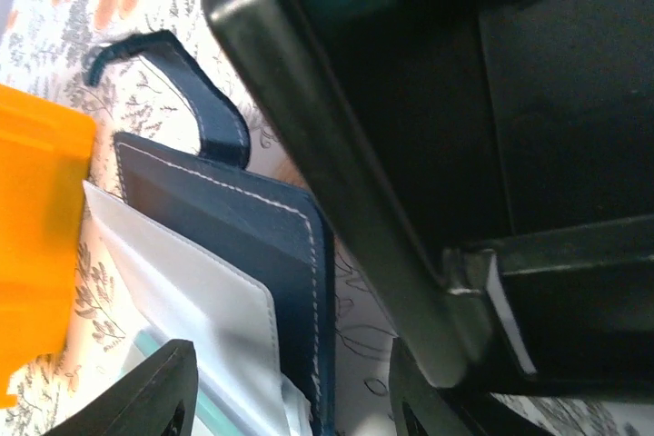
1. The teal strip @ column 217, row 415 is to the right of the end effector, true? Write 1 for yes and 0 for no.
0
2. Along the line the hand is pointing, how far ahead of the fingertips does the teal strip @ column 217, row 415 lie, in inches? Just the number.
0.5
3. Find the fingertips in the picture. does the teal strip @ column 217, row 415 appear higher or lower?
lower
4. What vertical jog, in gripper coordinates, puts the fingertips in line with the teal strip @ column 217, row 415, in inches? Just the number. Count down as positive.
1.4
